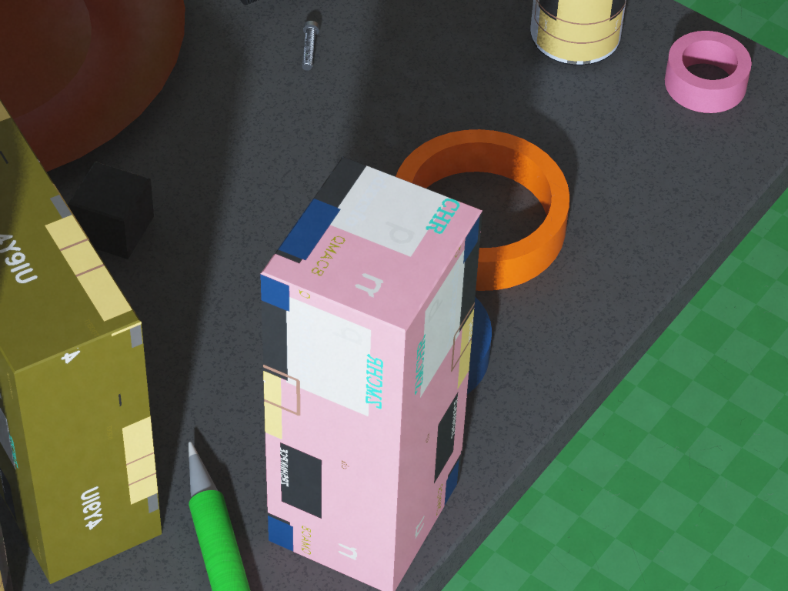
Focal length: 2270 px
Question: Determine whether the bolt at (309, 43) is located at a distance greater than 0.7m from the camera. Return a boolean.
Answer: True

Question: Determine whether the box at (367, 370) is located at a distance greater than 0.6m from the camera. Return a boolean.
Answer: True

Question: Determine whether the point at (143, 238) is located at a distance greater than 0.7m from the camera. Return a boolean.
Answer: True

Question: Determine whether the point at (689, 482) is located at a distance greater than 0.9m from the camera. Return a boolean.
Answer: True

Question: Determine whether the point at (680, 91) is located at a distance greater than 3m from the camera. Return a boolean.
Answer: False

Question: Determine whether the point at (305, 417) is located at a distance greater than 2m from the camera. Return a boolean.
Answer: False

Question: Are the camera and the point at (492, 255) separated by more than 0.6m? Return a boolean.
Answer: True

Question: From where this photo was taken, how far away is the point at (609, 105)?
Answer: Approximately 1.30m.

